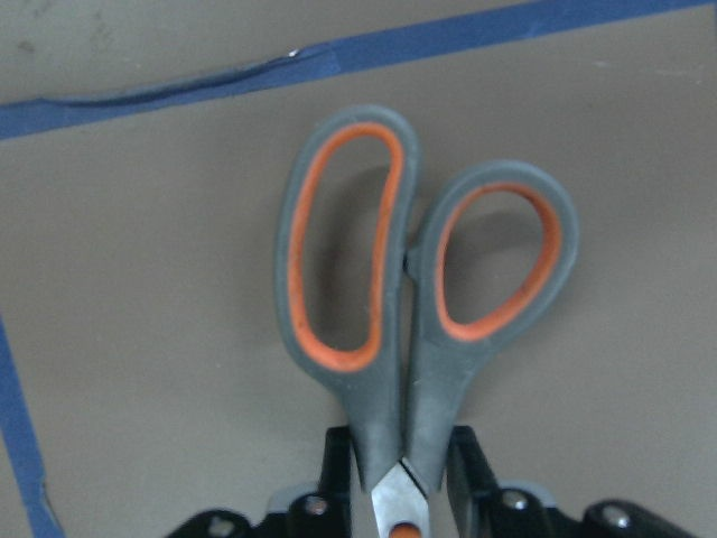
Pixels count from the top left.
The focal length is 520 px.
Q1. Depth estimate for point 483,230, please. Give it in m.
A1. 0.16 m

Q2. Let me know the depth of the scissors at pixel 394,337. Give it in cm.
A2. 15 cm

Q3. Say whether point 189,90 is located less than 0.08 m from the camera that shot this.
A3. No

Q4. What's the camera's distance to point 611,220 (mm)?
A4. 165 mm

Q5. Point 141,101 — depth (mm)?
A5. 151 mm

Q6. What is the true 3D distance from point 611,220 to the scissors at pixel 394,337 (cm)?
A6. 8 cm

